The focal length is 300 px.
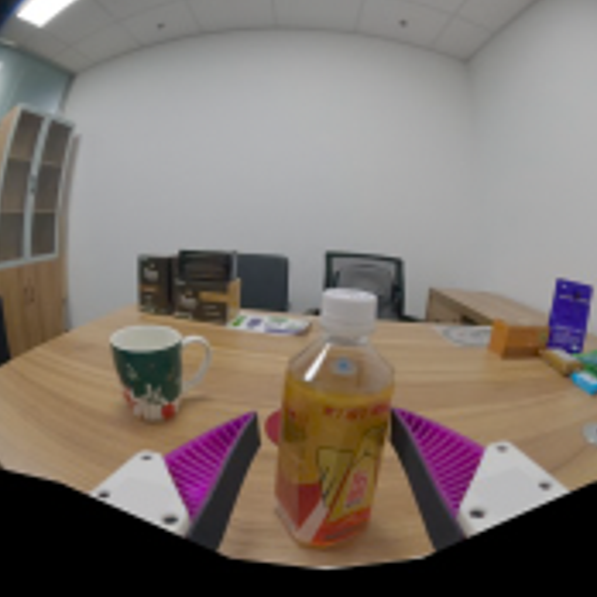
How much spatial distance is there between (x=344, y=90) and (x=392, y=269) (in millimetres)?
1238

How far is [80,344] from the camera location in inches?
17.97

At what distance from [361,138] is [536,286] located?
4.420 ft

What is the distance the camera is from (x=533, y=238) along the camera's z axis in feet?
3.798

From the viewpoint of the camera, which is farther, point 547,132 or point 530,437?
point 547,132

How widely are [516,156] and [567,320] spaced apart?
4.119 ft

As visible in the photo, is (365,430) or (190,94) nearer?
(365,430)

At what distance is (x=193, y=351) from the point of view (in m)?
0.514

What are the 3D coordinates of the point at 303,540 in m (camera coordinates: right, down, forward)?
(-0.002, 0.164, 0.153)

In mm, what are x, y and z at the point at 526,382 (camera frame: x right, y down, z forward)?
(415, 158, 416)

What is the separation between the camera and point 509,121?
3.955 feet

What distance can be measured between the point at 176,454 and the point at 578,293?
840 mm

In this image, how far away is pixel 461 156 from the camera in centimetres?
167.8

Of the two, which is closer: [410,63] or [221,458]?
[221,458]

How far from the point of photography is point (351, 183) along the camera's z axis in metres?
1.723

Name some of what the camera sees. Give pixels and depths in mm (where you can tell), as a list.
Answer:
- wooden table [458,396]: 391 mm
- cabinet [32,224]
- purple sign [571,310]: 508 mm
- clear plastic bottle [334,430]
- green packet [591,372]
- white mug [149,365]: 272 mm

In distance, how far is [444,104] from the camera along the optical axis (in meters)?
1.607

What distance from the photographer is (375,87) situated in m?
1.596
